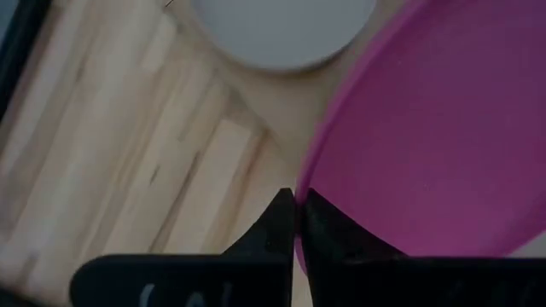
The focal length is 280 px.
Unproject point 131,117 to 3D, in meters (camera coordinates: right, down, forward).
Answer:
(-0.178, -0.049, 0.341)

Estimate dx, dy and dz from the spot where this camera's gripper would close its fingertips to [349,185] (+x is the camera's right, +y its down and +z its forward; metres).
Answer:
(0.021, -0.007, 0.006)

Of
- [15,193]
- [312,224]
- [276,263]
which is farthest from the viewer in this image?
[15,193]

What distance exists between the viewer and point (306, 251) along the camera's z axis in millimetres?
89

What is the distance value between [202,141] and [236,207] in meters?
0.092

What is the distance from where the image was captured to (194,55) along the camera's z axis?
350 millimetres

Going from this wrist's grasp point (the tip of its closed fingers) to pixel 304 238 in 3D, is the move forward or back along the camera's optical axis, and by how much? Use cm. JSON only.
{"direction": "back", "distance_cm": 1.9}

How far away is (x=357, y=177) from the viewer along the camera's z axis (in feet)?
0.377

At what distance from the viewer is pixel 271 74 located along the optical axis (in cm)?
30.3

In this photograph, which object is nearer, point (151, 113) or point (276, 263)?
point (276, 263)

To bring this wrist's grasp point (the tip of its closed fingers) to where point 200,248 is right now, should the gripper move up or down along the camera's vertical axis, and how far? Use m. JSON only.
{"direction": "down", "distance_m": 0.095}

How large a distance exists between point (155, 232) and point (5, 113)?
23.1 centimetres

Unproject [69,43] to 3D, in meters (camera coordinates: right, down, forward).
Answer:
(-0.260, -0.143, 0.345)

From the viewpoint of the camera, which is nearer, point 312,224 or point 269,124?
point 312,224

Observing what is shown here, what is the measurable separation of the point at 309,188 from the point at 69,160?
13.78 inches

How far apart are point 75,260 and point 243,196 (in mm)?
219

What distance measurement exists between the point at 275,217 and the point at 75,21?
0.413 meters

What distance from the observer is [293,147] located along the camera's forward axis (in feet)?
1.010

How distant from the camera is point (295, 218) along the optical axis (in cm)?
8.7

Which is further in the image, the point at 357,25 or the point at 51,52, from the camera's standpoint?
the point at 51,52

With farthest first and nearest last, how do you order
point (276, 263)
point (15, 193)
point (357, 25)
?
point (15, 193) > point (357, 25) > point (276, 263)

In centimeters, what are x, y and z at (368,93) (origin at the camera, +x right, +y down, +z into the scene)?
(3.4, -2.3, 9.9)

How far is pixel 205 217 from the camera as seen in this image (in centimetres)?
34.1

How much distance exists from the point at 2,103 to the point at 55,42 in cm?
9.5

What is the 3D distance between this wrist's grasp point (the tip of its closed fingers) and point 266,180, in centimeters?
23.6

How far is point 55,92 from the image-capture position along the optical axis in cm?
34.0

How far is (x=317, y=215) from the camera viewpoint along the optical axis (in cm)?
8.0
